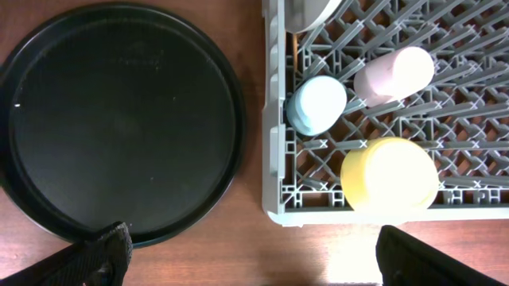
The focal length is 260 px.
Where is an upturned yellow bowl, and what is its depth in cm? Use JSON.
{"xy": [390, 175], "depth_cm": 31.3}
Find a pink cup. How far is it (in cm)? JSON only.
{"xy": [394, 75], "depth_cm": 32.4}
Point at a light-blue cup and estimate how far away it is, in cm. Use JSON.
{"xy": [316, 103], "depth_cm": 31.4}
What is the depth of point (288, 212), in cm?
38.6
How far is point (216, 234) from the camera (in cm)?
39.8
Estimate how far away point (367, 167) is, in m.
0.316
